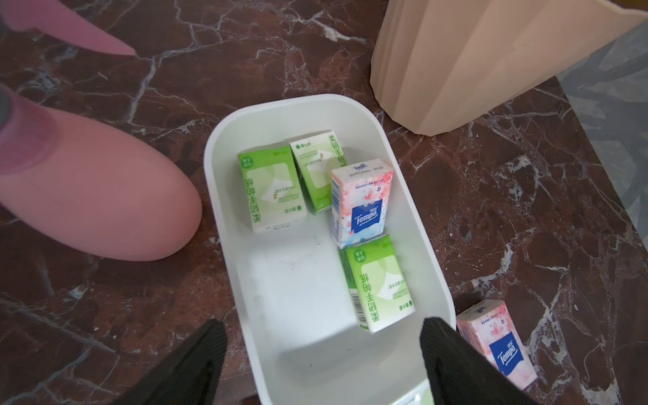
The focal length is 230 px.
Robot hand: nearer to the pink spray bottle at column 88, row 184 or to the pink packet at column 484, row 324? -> The pink spray bottle
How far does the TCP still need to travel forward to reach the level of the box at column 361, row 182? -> About 11.8 centimeters
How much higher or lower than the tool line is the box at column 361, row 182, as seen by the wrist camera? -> Up 1.3 centimeters
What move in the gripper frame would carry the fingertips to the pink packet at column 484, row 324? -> Right 16.9 centimeters / down 12.6 centimeters / forward 9.4 centimeters
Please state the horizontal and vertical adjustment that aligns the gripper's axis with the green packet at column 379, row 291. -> Right 5.4 centimeters / down 8.2 centimeters
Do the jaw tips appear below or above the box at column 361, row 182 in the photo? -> Below
